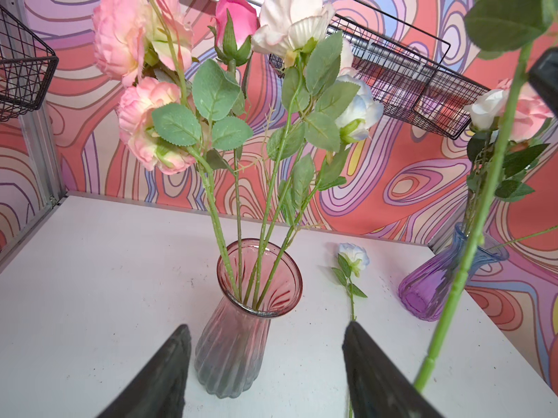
the spot at (247, 181) camera distance - 65 cm
the spot at (159, 39) depth from viewpoint - 16 cm
greater camera distance (the spot at (465, 96), the spot at (205, 21)) - The spot at (465, 96)
distance the spot at (247, 181) to the spot at (465, 96) - 57 cm
distance camera to the spot at (93, 202) - 54 cm
the spot at (530, 203) camera range - 69 cm
the spot at (280, 405) distance from lens - 36 cm
dist the spot at (159, 39) to the spot at (530, 203) - 95 cm
